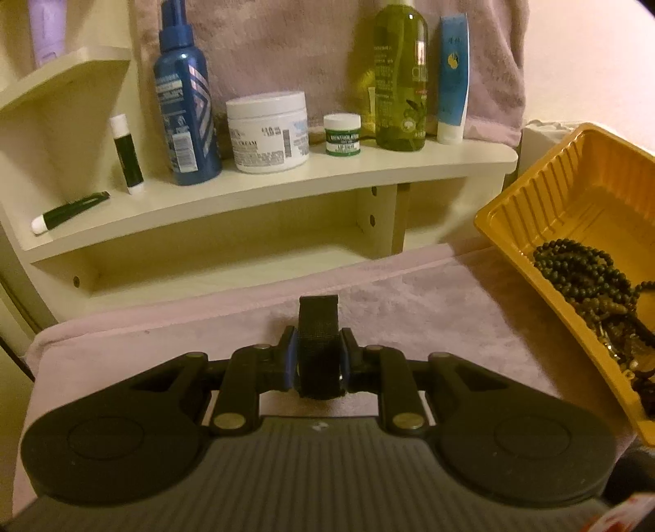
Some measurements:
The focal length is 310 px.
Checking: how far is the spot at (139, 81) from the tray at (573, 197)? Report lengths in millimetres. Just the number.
471
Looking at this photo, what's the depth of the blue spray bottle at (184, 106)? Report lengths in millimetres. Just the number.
182
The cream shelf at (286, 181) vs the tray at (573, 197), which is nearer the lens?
cream shelf
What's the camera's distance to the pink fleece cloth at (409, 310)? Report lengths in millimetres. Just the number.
228
